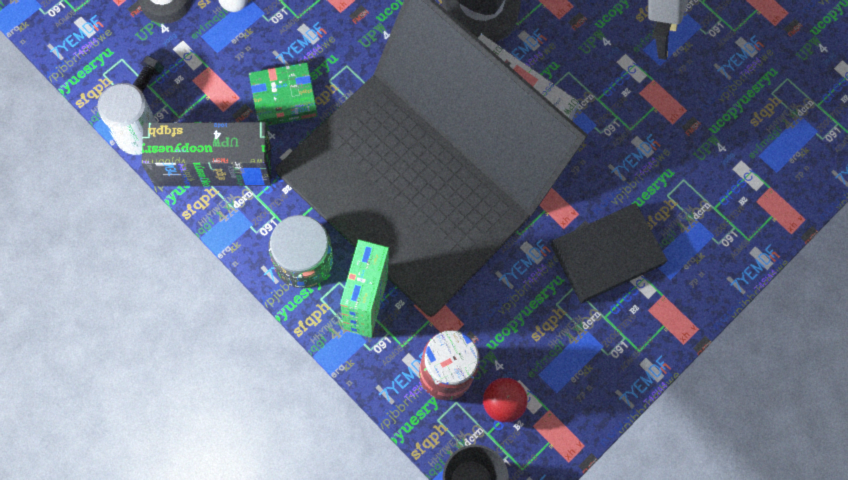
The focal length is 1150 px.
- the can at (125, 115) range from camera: 161 centimetres.
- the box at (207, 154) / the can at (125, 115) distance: 12 centimetres.
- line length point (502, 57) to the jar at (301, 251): 41 centimetres.
